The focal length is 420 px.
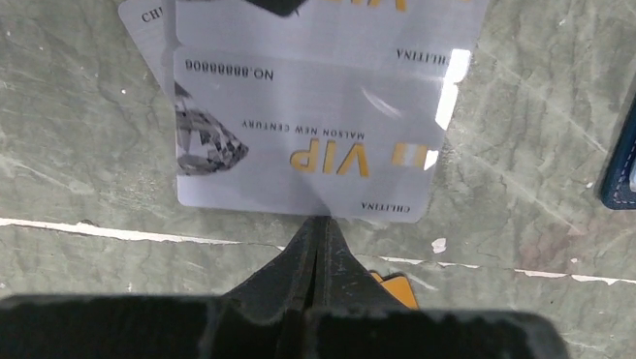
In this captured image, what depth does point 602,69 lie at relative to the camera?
0.131 meters

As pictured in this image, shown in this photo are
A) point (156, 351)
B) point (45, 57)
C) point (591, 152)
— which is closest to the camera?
point (156, 351)

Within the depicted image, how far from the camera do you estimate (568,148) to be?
144mm

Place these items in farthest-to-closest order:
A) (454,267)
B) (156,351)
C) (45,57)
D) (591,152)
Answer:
(454,267) > (591,152) > (45,57) > (156,351)

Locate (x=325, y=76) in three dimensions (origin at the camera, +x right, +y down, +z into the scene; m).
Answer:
(0.002, -0.031, 0.125)

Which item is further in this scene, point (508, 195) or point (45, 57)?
point (508, 195)

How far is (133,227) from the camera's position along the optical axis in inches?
5.85

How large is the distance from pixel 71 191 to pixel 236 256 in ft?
0.193

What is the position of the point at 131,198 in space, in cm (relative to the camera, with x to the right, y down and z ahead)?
(-6.2, 0.7, 14.3)

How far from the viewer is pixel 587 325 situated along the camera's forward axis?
188 millimetres

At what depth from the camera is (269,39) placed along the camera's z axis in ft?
0.392

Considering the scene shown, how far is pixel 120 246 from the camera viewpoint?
0.499 feet

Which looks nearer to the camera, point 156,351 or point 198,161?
point 156,351

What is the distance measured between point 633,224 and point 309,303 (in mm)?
154

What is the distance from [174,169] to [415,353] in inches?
4.80

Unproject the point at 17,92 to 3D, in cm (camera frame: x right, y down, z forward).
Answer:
(-8.7, -2.5, 12.5)

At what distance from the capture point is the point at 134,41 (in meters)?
0.120

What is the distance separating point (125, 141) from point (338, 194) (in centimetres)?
7.1

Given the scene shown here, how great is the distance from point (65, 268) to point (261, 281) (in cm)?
10.4

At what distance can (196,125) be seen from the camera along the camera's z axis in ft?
0.432

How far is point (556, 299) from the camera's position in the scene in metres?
0.179

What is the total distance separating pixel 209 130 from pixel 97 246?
6.2 centimetres

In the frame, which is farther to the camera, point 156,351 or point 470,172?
point 470,172
